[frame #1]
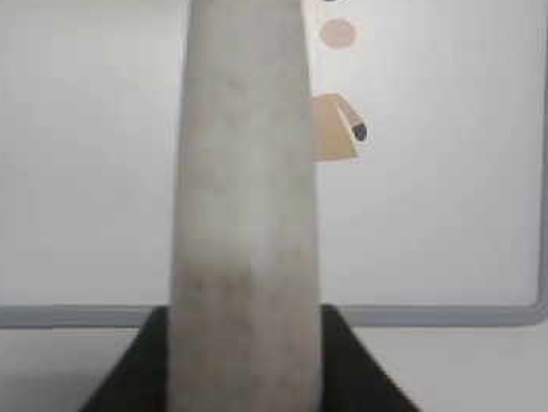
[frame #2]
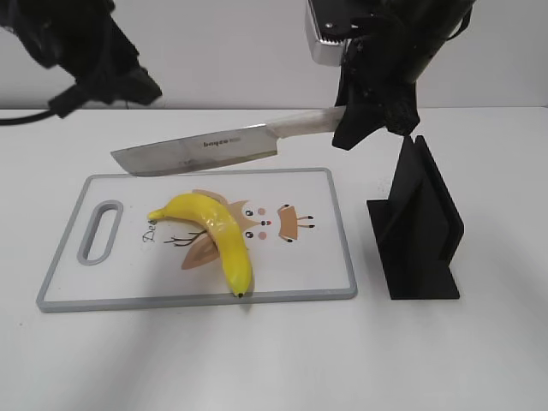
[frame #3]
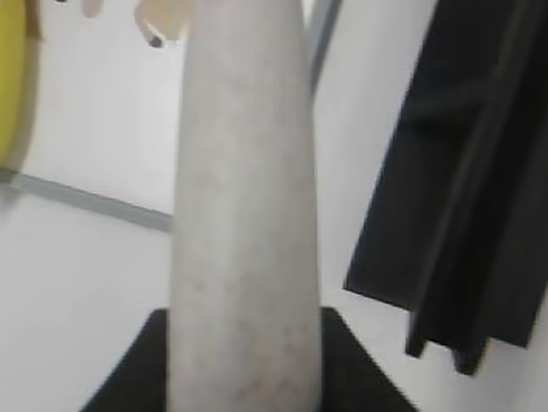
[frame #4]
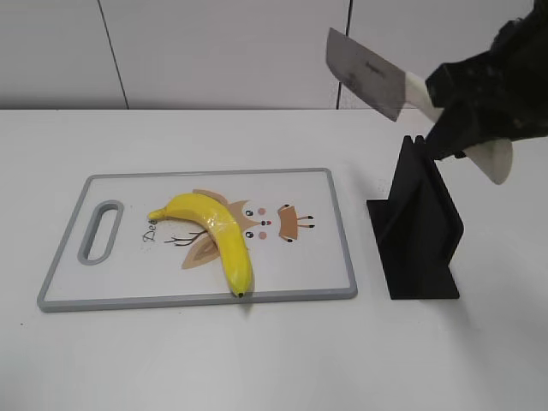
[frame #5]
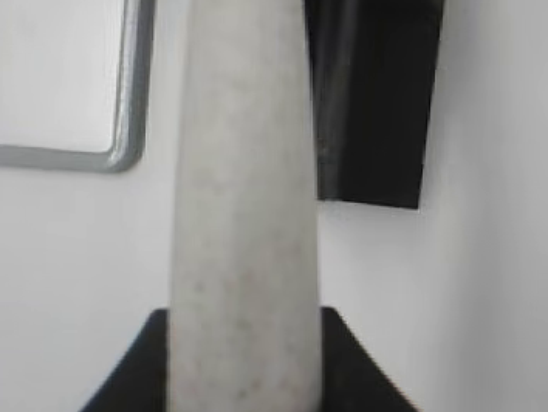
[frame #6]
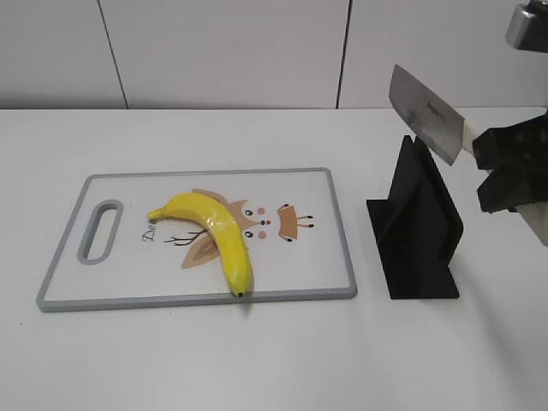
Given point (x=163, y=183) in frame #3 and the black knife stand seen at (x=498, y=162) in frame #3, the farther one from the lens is point (x=163, y=183) in frame #3.
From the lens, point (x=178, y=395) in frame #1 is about 0.088 m away.
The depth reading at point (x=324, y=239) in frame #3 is 0.329 m.
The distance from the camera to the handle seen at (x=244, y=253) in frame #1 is 0.084 m.
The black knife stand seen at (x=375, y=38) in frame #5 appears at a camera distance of 0.293 m.
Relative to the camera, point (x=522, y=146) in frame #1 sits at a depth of 0.284 m.
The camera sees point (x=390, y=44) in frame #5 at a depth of 0.293 m.
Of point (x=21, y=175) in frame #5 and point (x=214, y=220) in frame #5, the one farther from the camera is point (x=21, y=175) in frame #5.
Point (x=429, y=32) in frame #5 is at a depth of 0.291 m.
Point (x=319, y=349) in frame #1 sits 0.096 m from the camera.
